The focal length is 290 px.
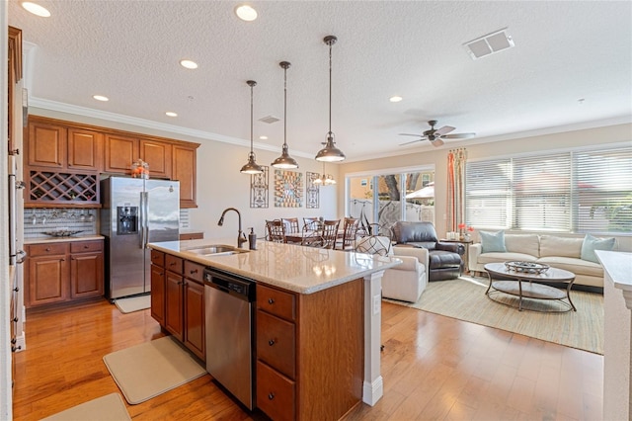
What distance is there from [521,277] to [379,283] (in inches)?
107

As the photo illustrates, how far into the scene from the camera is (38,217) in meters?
3.98

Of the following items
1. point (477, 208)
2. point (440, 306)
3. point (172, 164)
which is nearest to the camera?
point (440, 306)

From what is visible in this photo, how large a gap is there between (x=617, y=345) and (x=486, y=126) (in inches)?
186

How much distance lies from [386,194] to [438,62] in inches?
205

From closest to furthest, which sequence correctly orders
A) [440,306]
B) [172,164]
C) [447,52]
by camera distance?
[447,52]
[440,306]
[172,164]

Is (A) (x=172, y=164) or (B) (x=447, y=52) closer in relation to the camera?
(B) (x=447, y=52)

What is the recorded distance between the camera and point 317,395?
5.32 feet

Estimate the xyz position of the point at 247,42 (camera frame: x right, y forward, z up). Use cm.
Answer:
(-61, 256, 150)

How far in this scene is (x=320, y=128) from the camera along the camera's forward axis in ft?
17.6

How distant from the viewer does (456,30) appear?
238 centimetres

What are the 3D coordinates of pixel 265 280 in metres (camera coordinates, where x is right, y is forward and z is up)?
(-0.29, 1.67, -0.40)

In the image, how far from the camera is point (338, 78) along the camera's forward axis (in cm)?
327

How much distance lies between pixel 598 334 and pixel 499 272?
1.11 m

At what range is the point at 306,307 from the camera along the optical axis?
1.55 meters

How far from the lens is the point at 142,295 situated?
4.25 m

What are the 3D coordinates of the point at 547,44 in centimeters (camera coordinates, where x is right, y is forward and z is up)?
(209, 261, 150)

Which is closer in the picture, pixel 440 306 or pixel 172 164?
pixel 440 306

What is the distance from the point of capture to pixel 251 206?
21.0 ft

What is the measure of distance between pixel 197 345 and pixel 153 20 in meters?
2.63

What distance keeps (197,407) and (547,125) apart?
21.2 ft

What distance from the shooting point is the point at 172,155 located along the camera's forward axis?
16.0ft

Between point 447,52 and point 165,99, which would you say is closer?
point 447,52
